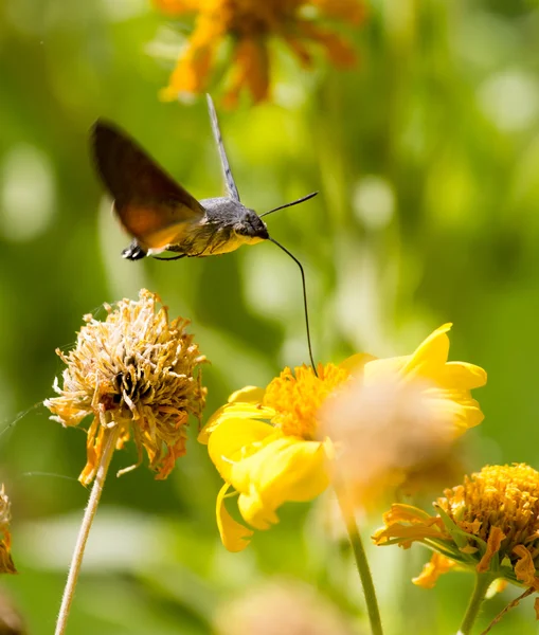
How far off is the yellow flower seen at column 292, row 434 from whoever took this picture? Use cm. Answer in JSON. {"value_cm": 26.4}
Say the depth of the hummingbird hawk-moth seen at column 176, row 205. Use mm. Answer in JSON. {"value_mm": 277}
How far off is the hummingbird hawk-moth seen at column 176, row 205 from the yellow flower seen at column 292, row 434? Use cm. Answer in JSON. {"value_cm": 4.5}
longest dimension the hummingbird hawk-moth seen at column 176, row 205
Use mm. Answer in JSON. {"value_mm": 44}
